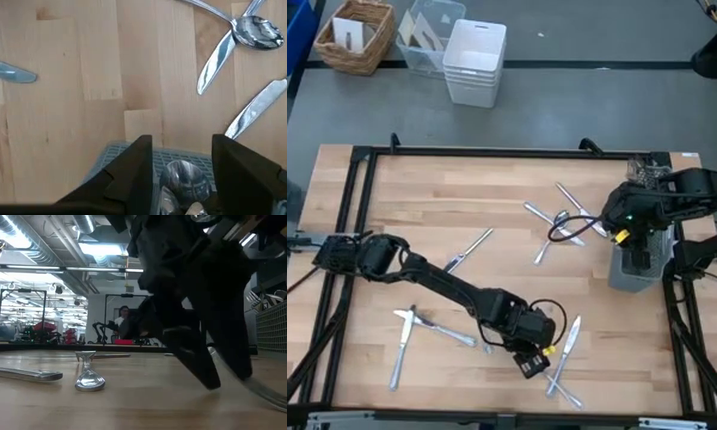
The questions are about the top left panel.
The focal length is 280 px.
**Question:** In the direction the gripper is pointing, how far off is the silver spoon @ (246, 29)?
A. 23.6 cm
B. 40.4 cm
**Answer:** A

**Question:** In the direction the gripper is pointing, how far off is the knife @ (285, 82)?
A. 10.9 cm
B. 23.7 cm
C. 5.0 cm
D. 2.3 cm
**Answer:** B

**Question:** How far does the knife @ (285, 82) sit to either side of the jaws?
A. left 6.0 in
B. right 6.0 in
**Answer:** B

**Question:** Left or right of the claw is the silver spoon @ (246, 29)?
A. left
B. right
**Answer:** B

